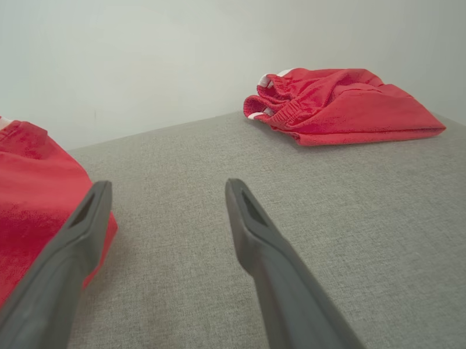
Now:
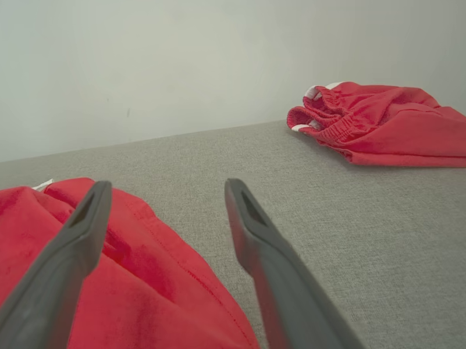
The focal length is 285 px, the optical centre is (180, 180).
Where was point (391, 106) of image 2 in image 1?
[336, 88]
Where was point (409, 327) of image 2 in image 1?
[348, 292]
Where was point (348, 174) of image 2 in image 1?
[299, 155]
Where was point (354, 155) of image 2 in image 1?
[301, 137]
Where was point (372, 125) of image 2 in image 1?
[319, 108]
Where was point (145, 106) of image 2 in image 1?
[110, 107]
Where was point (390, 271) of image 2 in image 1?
[333, 242]
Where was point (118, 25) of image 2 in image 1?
[74, 28]
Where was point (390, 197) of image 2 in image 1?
[336, 174]
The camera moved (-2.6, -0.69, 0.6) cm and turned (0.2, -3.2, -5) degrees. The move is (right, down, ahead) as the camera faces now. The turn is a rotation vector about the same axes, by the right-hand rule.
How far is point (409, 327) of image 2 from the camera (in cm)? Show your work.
Match in image 1: (348, 292)
Lens distortion: too large to triangulate
Depth by eye ≈ 15.6 cm
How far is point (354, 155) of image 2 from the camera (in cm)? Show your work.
Match in image 1: (301, 137)
Lens distortion: small
With the camera's turn undone = (301, 137) rotated by (-0.2, 3.2, 5) degrees = (324, 149)
Disparity in x = 324 − 354 = -30 px
Pixels from centre = 324 − 180 = 144 px
Depth = (focal length × move right − pixels from centre × move ahead) / disparity = (285 × (-2.6) − 144 × 0.6) / (-30) = (-741 − 86.4) / (-30) = -827.4 / (-30) = 27.6 cm
